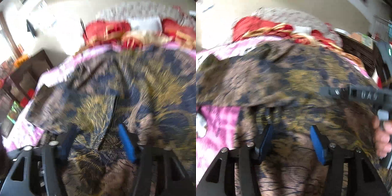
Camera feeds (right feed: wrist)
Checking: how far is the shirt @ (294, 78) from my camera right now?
19.2 centimetres
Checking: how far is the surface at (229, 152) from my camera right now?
5.9 centimetres
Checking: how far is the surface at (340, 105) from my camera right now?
17.2 centimetres
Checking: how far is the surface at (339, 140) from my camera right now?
11.7 centimetres
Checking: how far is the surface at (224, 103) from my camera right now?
11.5 centimetres
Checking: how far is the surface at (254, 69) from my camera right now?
16.4 centimetres
